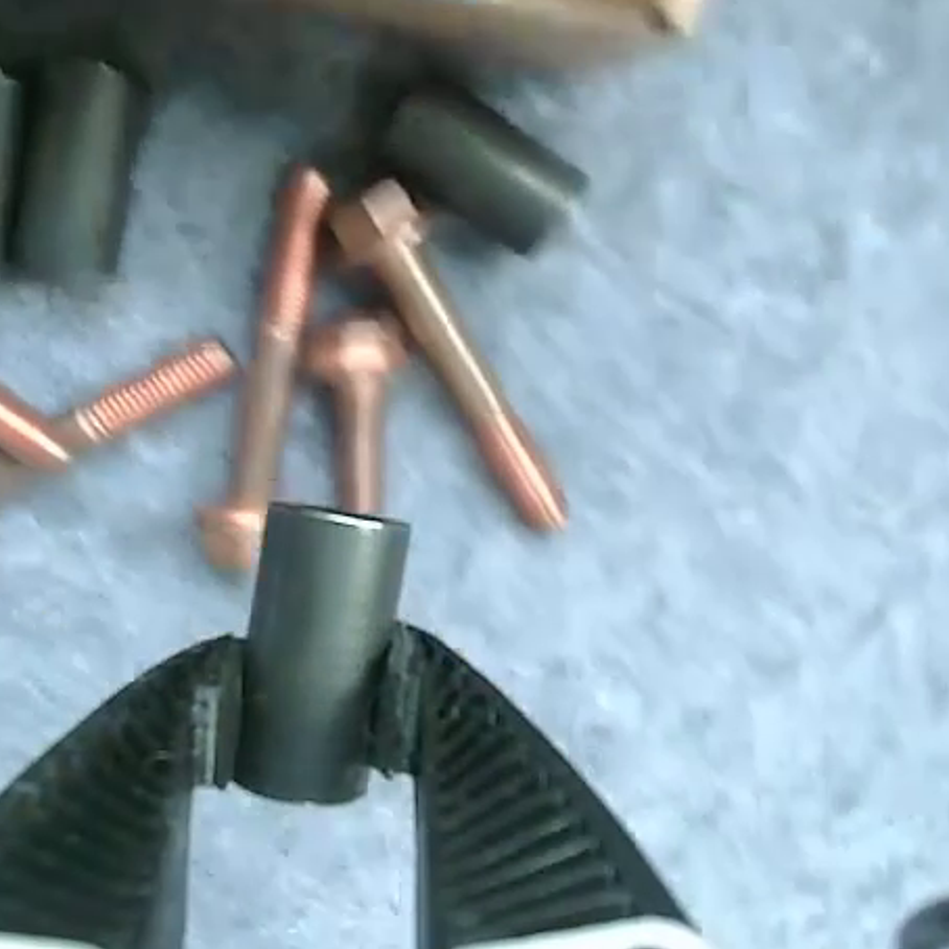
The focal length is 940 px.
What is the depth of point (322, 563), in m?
0.115
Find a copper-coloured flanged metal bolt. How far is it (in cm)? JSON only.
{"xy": [379, 228], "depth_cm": 15.5}
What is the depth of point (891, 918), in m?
0.216
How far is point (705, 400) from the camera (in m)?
0.179
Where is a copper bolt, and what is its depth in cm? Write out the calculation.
Position in the image: (230, 527)
Edge pixels: (218, 565), (321, 173)
Size in pixels = sqrt((321 - 218)^2 + (565 - 173)^2) = 405 px
True size: about 7.3 cm
Depth = focal length * true size / size in pixels = 940 * 7.3 / 405 = 16.9 cm
